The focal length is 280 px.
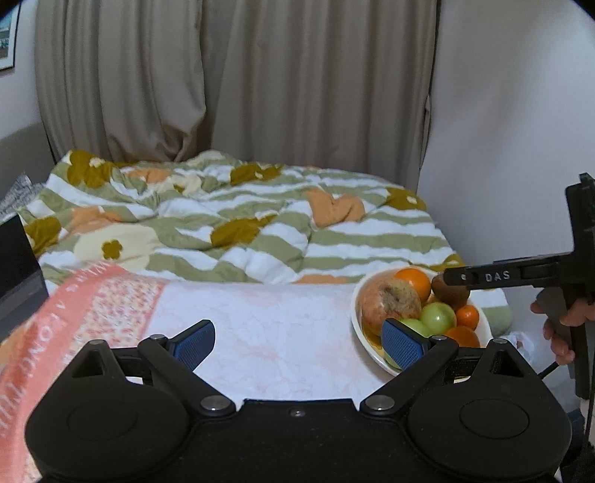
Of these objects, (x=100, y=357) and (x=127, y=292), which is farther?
(x=127, y=292)

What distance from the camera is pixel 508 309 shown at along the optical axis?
0.499 meters

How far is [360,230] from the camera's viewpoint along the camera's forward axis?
886mm

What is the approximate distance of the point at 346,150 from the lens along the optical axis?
55.56 inches

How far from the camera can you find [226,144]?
134.8cm

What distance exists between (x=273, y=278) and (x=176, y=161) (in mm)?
993

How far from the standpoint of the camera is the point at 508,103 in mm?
648

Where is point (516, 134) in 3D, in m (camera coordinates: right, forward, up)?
(0.702, 0.644, 0.361)

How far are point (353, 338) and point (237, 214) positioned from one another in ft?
2.176

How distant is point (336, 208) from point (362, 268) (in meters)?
0.318

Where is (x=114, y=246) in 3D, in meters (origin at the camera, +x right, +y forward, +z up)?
(-0.522, 0.671, -0.005)

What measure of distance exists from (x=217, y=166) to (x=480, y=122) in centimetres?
110.3

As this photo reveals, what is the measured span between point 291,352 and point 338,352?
0.181ft

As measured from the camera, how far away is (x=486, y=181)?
2.712 feet

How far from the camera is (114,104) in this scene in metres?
1.038

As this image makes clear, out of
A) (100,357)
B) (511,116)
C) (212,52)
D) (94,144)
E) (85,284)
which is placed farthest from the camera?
(94,144)

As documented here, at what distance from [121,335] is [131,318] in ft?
0.100

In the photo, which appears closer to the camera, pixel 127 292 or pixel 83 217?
pixel 127 292

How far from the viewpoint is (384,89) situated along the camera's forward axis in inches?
47.70

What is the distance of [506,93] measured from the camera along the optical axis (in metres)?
0.643

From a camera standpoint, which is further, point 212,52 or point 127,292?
point 212,52

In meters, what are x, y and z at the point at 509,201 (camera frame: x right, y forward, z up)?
(0.693, 0.714, 0.145)

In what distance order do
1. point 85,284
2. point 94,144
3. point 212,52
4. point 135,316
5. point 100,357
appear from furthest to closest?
point 94,144 > point 212,52 > point 85,284 > point 135,316 > point 100,357
